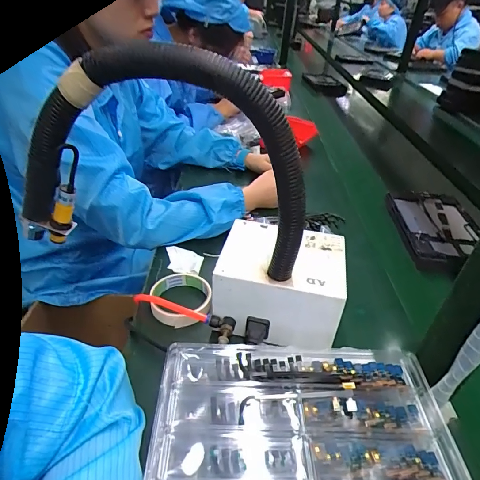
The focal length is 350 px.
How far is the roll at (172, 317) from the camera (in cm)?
51.0
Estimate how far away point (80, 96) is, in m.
0.33
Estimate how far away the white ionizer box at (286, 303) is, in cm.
46.7
